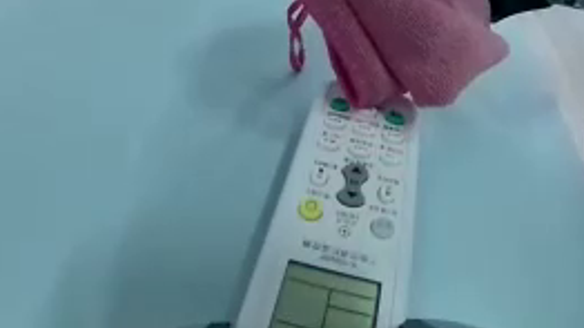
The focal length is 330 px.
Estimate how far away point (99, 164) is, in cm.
14.0
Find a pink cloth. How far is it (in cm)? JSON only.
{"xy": [411, 32], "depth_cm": 11.6}
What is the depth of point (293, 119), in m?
0.165
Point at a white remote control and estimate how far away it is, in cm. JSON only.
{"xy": [322, 313], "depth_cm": 9.4}
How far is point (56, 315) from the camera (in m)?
0.099
